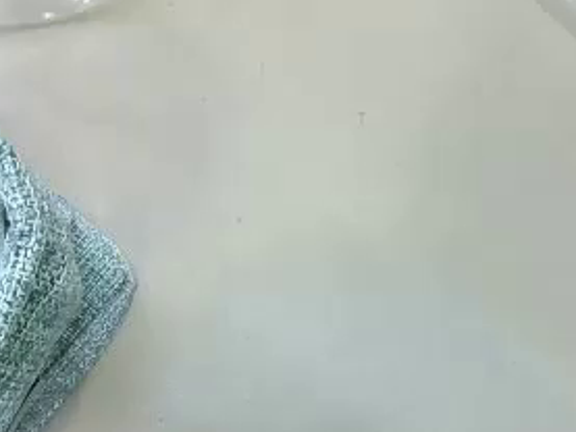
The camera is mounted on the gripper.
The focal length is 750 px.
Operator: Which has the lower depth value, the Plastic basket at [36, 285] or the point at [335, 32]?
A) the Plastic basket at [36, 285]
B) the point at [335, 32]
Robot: A) the Plastic basket at [36, 285]
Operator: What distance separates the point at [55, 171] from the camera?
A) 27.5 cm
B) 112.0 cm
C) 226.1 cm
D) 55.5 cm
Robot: A) 27.5 cm
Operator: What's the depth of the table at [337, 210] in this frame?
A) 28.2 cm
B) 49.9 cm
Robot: A) 28.2 cm
